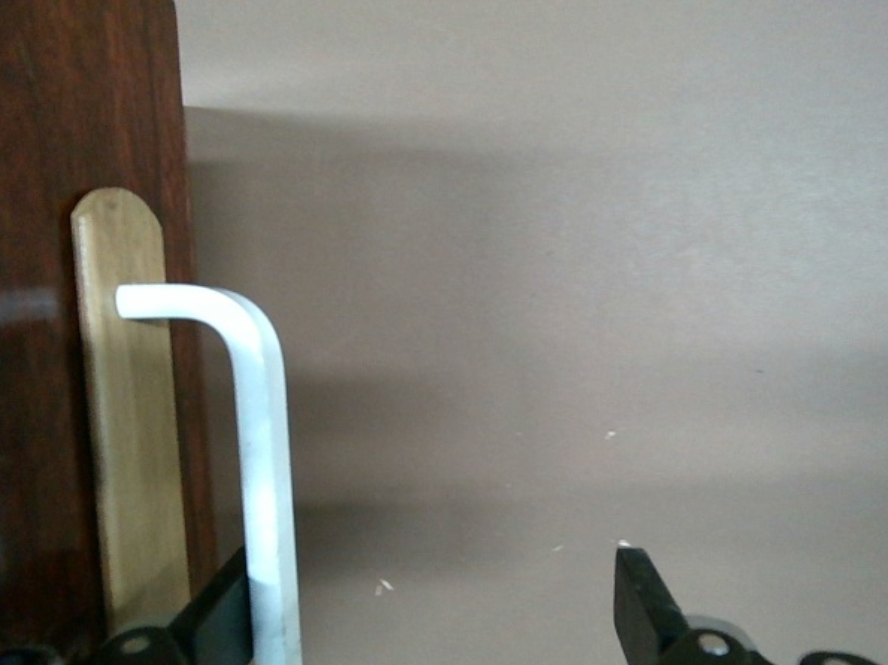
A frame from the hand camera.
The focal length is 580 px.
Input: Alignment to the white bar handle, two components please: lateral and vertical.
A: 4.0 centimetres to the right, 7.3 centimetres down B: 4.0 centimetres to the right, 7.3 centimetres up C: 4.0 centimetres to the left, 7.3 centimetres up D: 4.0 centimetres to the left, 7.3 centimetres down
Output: C: 4.0 centimetres to the left, 7.3 centimetres up
